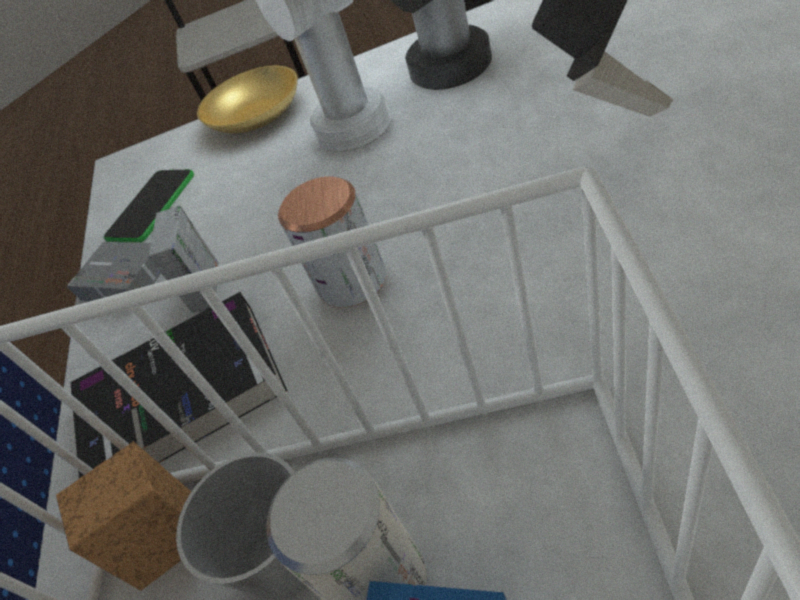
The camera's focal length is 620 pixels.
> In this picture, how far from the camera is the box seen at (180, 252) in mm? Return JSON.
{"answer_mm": 615}
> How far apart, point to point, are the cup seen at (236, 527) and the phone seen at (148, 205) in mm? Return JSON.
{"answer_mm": 519}
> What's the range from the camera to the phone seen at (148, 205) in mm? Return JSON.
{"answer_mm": 824}
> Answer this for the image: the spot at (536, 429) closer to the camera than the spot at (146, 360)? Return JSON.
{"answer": true}
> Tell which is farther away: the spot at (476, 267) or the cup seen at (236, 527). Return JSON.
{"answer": "spot at (476, 267)"}
